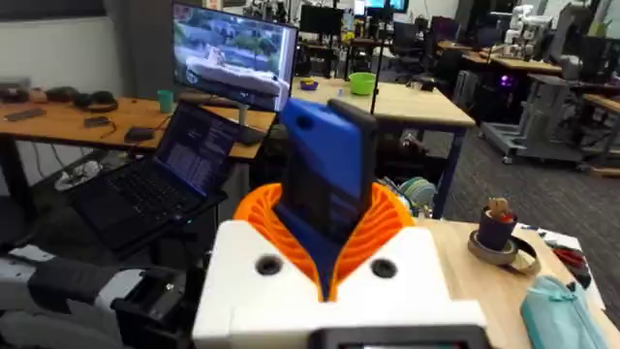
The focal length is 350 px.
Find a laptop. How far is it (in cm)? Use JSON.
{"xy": [145, 197], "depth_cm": 92.9}
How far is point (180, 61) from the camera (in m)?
1.69
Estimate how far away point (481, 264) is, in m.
0.81
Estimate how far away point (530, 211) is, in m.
2.86
